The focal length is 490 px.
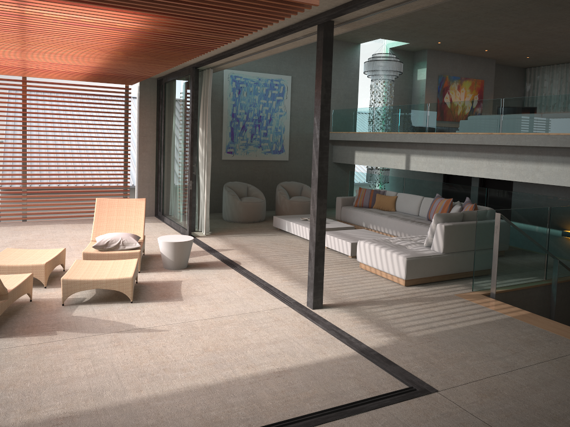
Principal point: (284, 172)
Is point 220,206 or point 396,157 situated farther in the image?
point 220,206

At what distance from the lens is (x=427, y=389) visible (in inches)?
138

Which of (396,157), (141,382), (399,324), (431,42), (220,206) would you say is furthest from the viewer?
(431,42)

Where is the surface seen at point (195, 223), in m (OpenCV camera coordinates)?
(-1.68, 0.96, 9.23)

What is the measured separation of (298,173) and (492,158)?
16.5ft

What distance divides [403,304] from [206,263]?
282 cm

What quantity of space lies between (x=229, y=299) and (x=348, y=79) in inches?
338

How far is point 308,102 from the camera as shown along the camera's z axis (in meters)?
12.2

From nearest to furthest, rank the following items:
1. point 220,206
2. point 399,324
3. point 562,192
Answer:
1. point 399,324
2. point 562,192
3. point 220,206

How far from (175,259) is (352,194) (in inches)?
281

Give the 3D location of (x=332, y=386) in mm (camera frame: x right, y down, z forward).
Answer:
(339, 1545, 3550)

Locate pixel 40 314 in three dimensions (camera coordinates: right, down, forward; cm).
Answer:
(-236, 137, 474)

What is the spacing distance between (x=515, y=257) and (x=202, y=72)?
5926 millimetres

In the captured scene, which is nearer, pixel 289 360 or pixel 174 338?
pixel 289 360

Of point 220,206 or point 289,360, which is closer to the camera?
point 289,360

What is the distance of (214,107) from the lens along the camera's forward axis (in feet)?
36.4

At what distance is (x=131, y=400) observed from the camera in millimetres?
3273

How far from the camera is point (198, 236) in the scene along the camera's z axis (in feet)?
28.2

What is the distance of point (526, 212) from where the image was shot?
625cm

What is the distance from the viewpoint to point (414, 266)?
5.97m

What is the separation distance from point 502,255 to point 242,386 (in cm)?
399

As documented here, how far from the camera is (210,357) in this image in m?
3.94

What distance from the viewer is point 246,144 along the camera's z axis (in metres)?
11.5
